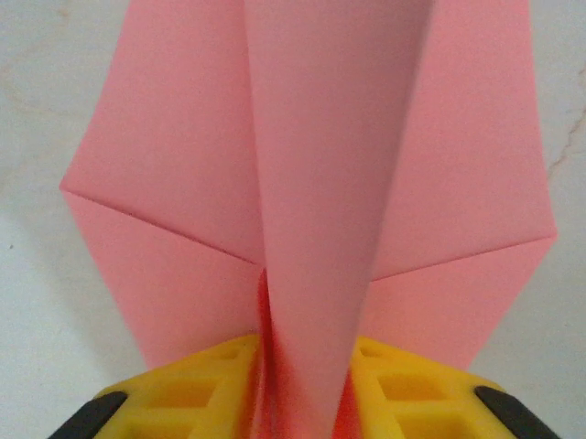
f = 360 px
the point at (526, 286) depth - 9 cm.
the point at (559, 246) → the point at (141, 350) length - 11 cm.
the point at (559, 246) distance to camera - 9 cm.
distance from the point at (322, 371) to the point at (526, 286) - 6 cm.
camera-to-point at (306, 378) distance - 9 cm.
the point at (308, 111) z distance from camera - 9 cm.
